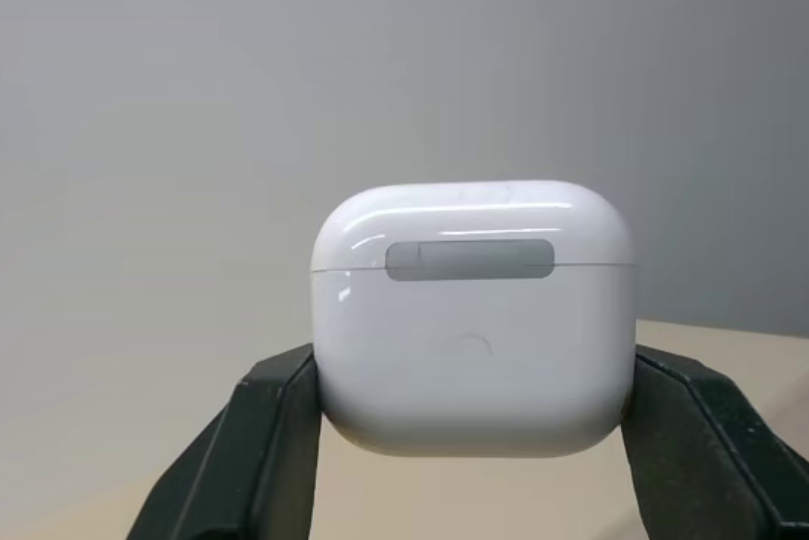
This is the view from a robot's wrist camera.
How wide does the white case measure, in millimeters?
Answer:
~48mm
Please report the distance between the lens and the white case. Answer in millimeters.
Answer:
~87mm
